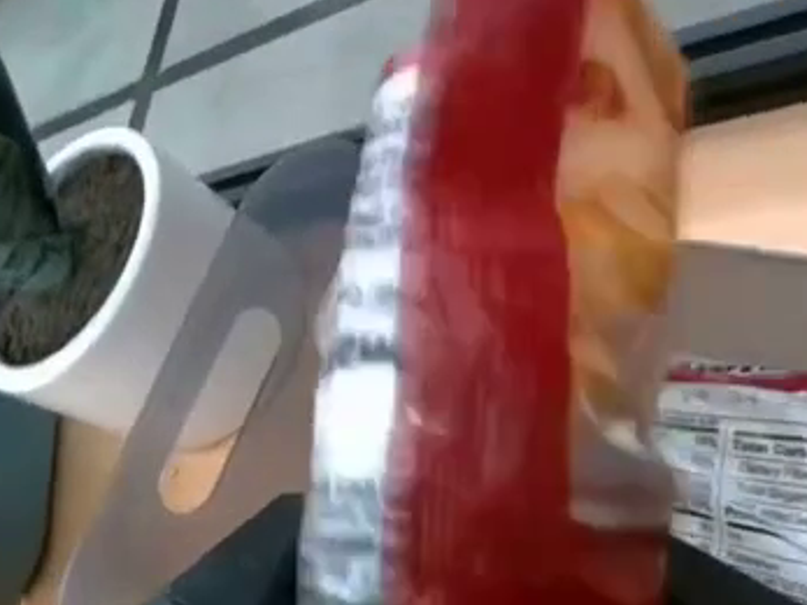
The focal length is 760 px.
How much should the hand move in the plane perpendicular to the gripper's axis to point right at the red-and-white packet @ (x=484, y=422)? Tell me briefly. Slide 1 mm to the right and 30 mm up.
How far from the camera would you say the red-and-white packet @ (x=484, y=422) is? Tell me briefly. 66 mm from the camera.
